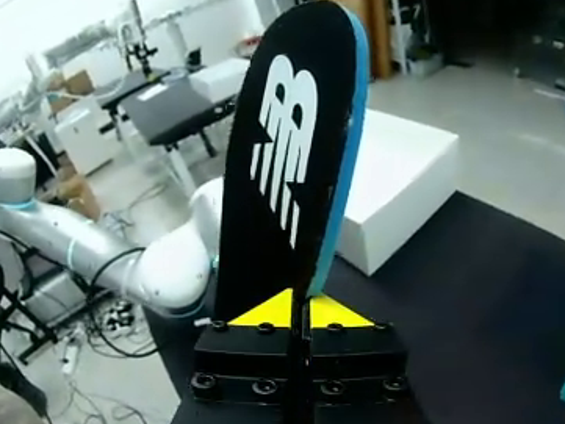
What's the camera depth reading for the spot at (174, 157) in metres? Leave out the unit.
1.61
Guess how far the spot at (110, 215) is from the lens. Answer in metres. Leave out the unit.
2.51
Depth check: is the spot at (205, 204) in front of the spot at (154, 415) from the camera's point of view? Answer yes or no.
Yes
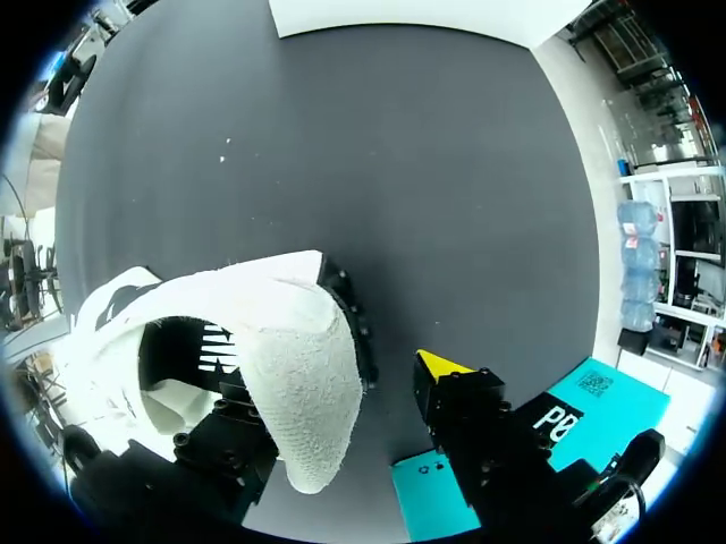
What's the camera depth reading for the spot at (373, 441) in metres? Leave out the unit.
0.17
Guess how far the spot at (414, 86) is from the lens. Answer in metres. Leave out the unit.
0.15
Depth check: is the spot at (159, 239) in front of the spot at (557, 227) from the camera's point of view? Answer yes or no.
Yes
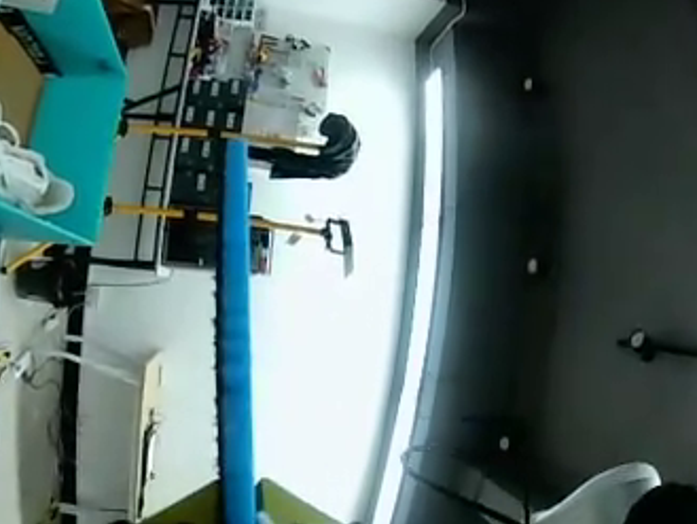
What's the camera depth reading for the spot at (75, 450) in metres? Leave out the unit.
2.69
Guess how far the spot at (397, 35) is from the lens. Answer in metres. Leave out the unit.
3.63
